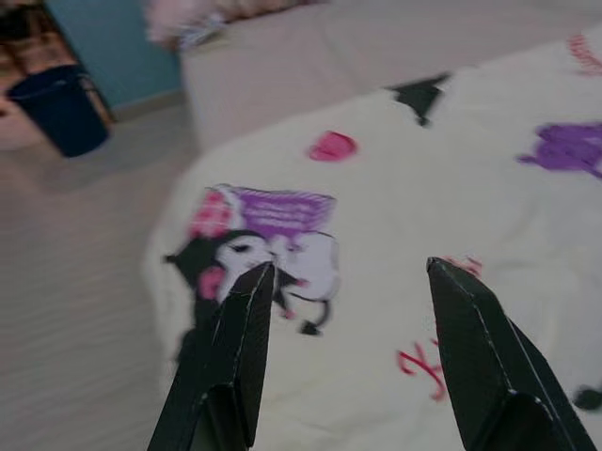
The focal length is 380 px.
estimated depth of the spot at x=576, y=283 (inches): 13.1
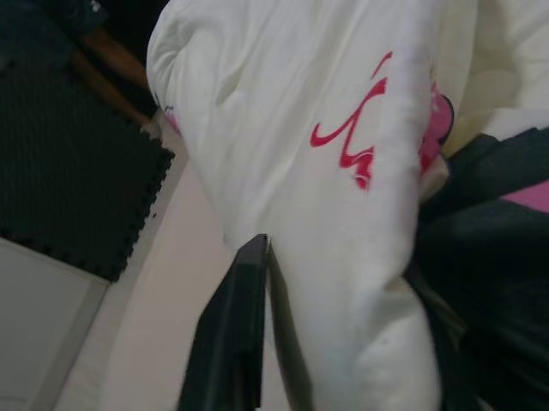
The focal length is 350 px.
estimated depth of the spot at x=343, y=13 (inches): 5.6
